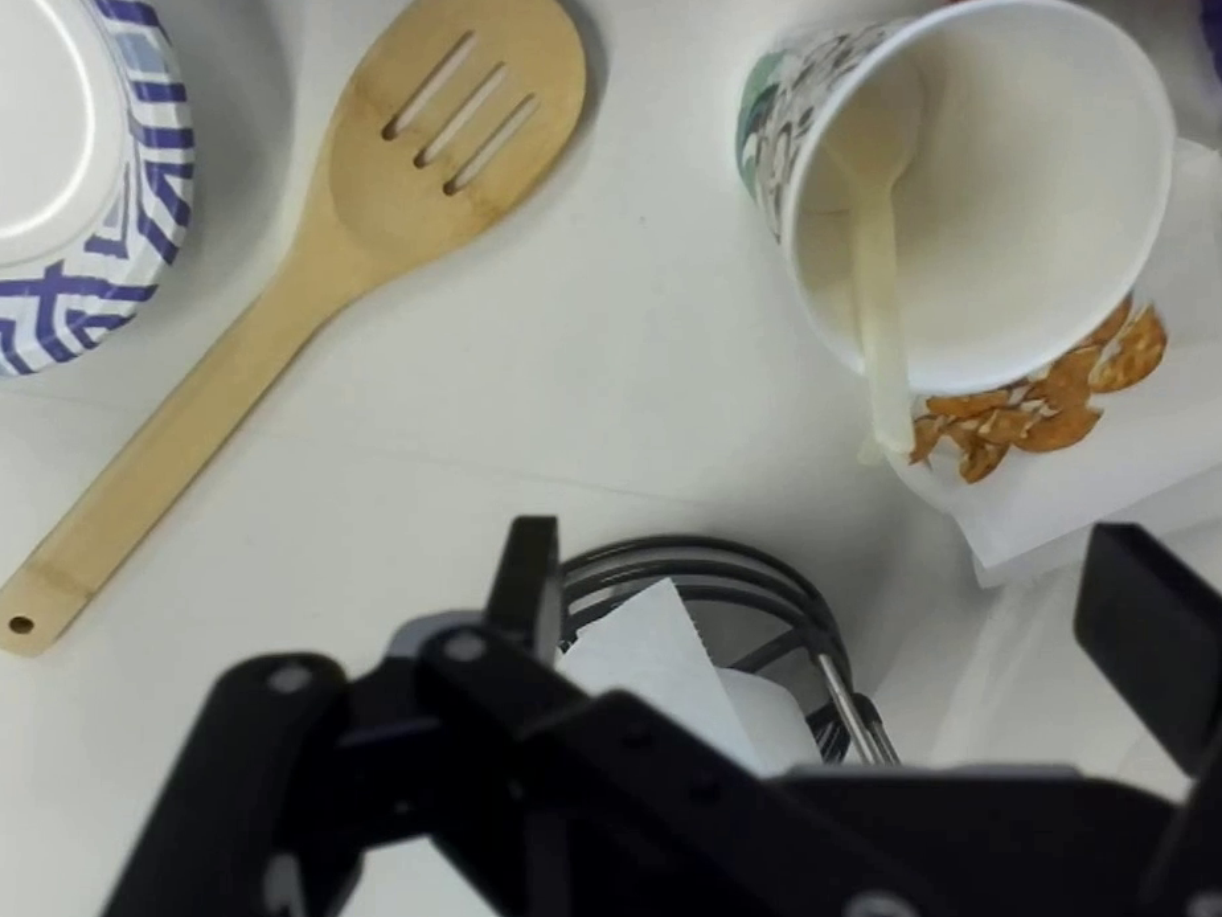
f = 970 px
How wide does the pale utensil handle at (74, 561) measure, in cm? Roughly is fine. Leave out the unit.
2

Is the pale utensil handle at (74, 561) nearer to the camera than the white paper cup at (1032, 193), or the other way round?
white paper cup

